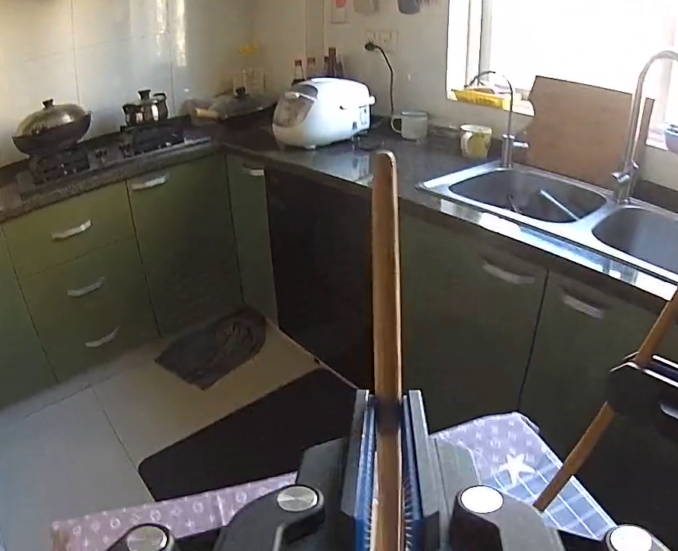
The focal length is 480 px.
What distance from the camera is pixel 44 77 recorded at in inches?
62.50

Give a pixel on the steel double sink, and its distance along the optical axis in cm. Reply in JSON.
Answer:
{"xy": [591, 214], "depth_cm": 98.0}

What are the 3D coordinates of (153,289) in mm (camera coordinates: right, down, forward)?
(-715, 50, 1754)

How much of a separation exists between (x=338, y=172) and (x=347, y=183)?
0.244ft

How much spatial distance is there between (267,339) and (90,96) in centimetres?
130.4

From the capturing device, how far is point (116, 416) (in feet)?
5.122

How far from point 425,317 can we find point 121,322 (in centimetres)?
118.1

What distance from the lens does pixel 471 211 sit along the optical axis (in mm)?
1006

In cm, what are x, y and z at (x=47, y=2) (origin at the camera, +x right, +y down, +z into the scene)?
(-122.5, -111.2, 146.2)

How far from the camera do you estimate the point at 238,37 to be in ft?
6.899

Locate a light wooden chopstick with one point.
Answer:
(386, 277)

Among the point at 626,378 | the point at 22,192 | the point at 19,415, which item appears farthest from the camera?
the point at 19,415

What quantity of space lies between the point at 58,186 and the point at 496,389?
145.8 centimetres

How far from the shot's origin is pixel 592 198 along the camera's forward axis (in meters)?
1.108

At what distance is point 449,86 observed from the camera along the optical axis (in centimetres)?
152.6

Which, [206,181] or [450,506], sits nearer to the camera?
[450,506]

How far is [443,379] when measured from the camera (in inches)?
47.96

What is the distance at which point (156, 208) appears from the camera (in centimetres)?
163.1

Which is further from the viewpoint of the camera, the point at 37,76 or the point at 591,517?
the point at 37,76
